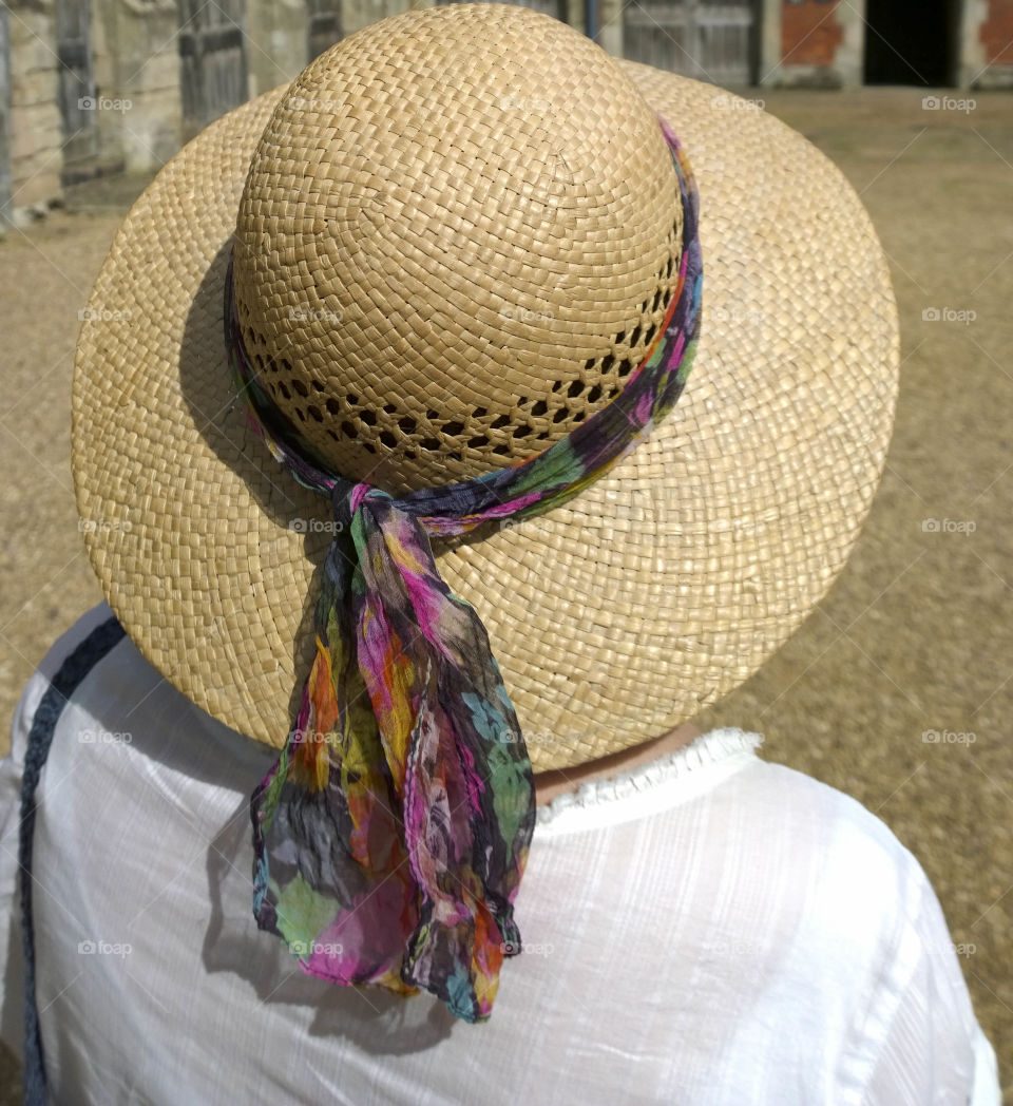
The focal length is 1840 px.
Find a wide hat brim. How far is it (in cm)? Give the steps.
Position in the image: (542, 580)
Edge pixels: (77, 498), (891, 420)
Apparent size = √((891 − 77)² + (498 − 420)²) = 818 px
Physical size ≈ 36.0 cm
Depth = focal length × physical size ÷ apparent size = 1840 × 36.0 ÷ 818 = 81.0 cm
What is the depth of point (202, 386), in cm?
84.5
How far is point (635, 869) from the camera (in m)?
0.732
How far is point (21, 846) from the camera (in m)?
0.855
